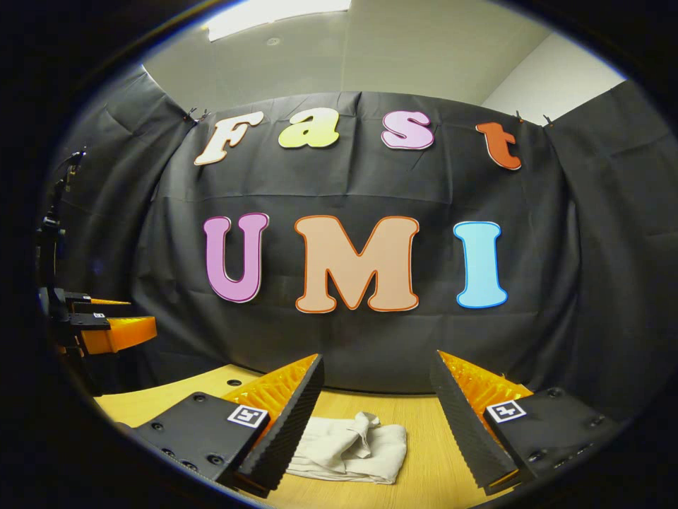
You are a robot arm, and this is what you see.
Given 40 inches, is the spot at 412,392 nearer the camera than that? Yep
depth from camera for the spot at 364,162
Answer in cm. 65.8 centimetres
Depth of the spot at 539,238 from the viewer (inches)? 22.0 inches
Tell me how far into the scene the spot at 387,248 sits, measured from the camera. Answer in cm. 60.7 centimetres
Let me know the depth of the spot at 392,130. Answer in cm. 66.2 centimetres
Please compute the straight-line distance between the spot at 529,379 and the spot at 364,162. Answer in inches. 39.9 inches
